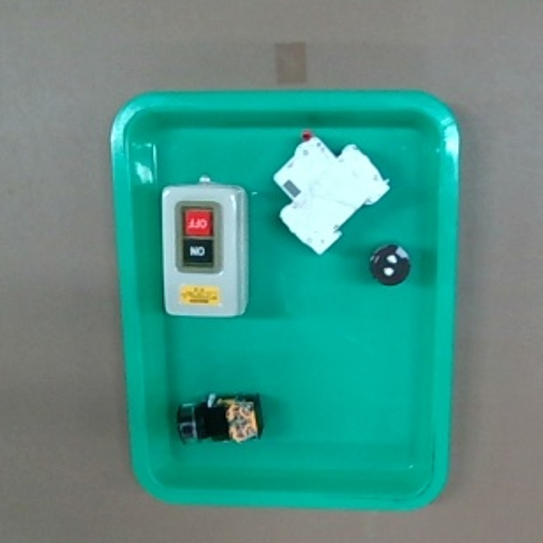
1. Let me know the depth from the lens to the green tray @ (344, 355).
Approx. 0.571 meters.
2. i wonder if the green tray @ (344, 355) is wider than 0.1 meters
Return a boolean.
True
